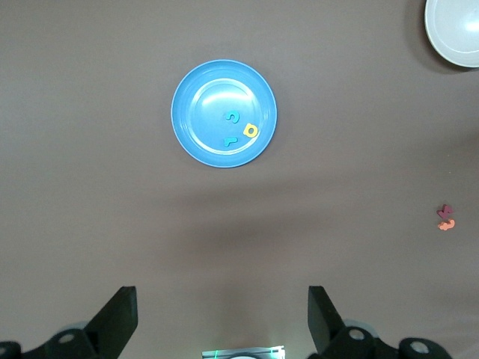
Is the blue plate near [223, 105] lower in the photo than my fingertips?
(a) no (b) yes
a

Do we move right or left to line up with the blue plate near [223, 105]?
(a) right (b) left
b

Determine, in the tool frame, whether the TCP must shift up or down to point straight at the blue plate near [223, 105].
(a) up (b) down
a

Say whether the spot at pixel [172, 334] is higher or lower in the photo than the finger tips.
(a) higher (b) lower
b

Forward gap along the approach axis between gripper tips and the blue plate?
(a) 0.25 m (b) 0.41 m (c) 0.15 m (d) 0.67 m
b

